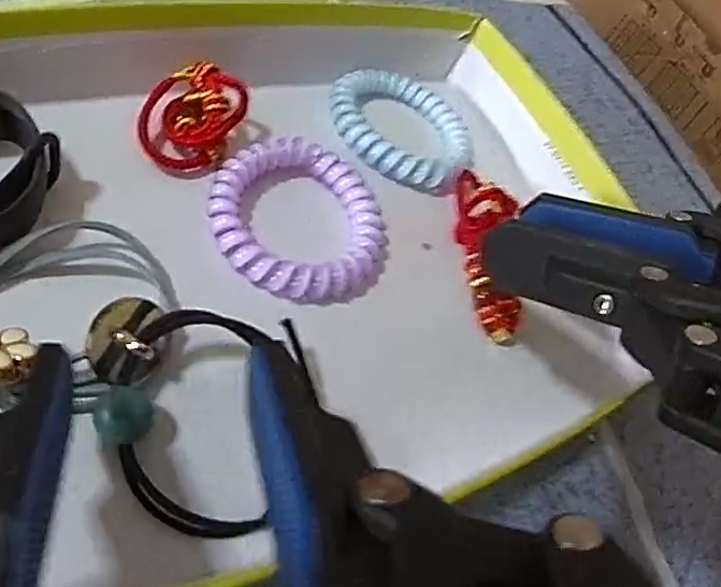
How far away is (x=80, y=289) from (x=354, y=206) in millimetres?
83

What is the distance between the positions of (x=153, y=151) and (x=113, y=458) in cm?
8.7

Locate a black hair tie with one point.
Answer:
(168, 473)

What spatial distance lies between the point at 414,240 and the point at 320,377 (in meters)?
0.059

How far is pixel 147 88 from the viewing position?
0.615ft

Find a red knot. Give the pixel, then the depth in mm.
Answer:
(192,117), 184 mm

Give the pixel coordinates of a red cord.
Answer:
[494,314]

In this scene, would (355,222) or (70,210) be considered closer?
(70,210)

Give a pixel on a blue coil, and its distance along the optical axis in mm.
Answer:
[399,112], 236 mm

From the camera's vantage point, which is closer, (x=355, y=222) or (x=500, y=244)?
(x=500, y=244)

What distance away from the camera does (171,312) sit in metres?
0.143

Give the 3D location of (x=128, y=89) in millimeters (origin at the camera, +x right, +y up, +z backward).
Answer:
(-69, 61, -183)

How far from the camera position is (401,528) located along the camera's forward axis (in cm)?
7.9

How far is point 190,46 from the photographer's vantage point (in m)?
0.185

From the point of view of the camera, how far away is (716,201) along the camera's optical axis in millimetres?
314

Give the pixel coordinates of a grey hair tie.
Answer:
[49, 281]

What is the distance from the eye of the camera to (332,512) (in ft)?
0.269

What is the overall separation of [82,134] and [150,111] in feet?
0.070

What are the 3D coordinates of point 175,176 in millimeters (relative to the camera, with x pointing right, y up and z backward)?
(-52, 33, -180)

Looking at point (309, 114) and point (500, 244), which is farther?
point (309, 114)

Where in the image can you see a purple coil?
(294,222)

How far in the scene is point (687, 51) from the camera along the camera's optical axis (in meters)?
0.613

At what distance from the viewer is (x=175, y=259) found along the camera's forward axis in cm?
16.6
